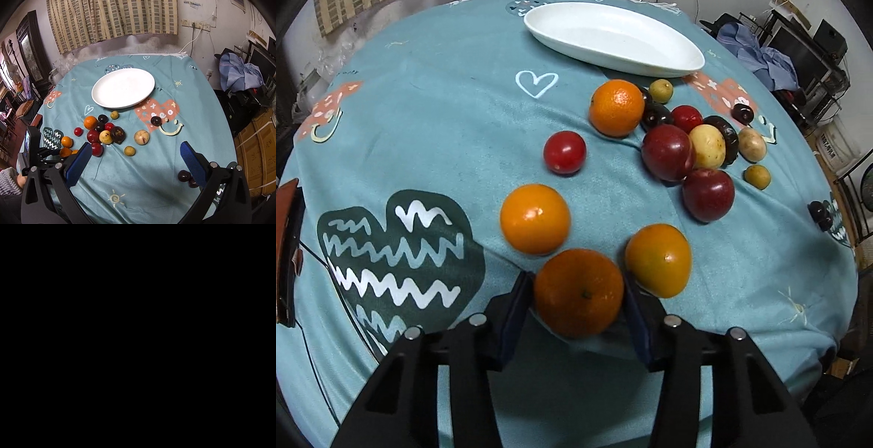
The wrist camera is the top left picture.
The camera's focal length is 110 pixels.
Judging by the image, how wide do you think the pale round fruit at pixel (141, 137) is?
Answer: 1.6 inches
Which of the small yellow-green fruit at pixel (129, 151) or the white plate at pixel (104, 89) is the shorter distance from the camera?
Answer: the small yellow-green fruit
